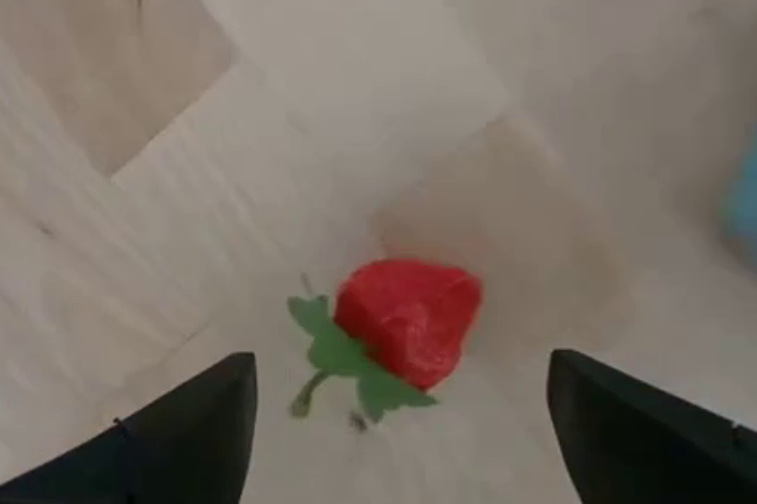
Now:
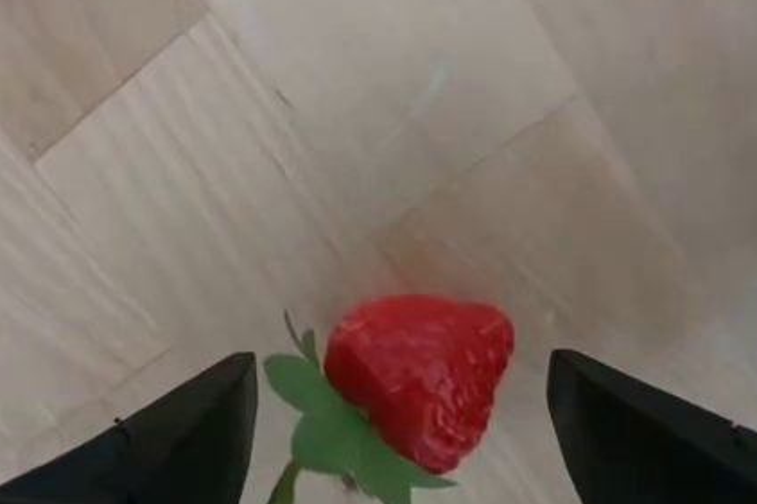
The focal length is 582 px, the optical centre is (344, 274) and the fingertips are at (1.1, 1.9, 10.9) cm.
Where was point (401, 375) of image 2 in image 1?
[391, 316]
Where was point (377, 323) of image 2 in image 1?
[372, 279]
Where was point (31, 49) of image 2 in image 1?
[109, 93]
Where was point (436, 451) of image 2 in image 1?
[422, 372]
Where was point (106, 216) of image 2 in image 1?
[164, 216]
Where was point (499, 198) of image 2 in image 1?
[459, 187]
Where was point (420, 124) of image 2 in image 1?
[396, 137]
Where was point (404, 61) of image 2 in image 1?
[381, 90]
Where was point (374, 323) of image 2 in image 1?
[369, 279]
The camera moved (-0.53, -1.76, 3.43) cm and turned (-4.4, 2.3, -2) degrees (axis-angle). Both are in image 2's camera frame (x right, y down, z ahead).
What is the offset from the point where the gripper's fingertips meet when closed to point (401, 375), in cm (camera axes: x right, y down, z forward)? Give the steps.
Match in image 1: (391, 316)
Lens distortion: small
Corrected for the turn = (391, 316) rotated by (4.4, -2.3, 2) degrees = (367, 272)
Parallax in y = 272 - 375 = -103 px
Pixels from centre = 272 - 274 = -2 px
Depth = (focal length · move down - pixels from centre · move ahead) / parallax = (582 · (-1.76) - (-2) · 3.43) / (-103) = (-1024.32 - (-6.86)) / (-103) = -1017.46 / (-103) = 9.9 cm
Right of the camera = (x - centre x) · depth / focal length = (401 - 344) · 9.9 / 582 = 1.0 cm
Down from the camera = (y - centre y) · depth / focal length = (375 - 274) · 9.9 / 582 = 1.7 cm
Offset = (right, down, depth) - fingertips = (1.0, 1.7, 9.9) - (1.1, 1.9, 10.9) = (-0.1, -0.2, -1.0) cm
Is that point where the fingertips would close? yes
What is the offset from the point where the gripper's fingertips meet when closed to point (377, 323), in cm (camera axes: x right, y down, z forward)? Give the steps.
Match in image 1: (372, 279)
Lens distortion: small
Corrected for the turn = (372, 279) rotated by (4.4, -2.3, 2) degrees = (349, 235)
Parallax in y = 235 - 323 = -88 px
Pixels from centre = 235 - 274 = -39 px
Depth = (focal length · move down - pixels from centre · move ahead) / parallax = (582 · (-1.76) - (-39) · 3.43) / (-88) = (-1024.32 - (-133.77)) / (-88) = -890.55 / (-88) = 10.1 cm
Right of the camera = (x - centre x) · depth / focal length = (377 - 344) · 10.1 / 582 = 0.6 cm
Down from the camera = (y - centre y) · depth / focal length = (323 - 274) · 10.1 / 582 = 0.9 cm
Offset = (right, down, depth) - fingertips = (0.6, 0.9, 10.1) - (1.1, 1.9, 10.9) = (-0.5, -1.0, -0.8) cm
Is that point where the fingertips would close? maybe
